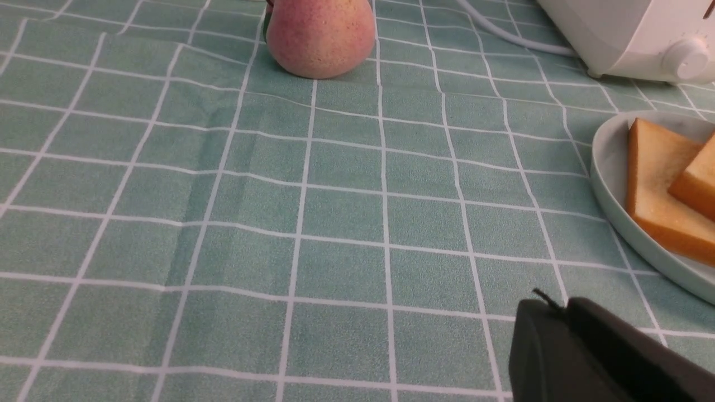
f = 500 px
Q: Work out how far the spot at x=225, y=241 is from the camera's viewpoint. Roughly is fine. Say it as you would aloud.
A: two hundred thirty-six millimetres
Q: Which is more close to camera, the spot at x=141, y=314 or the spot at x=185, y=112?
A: the spot at x=141, y=314
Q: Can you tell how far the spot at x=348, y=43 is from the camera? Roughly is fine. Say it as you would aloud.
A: three hundred twenty-three millimetres
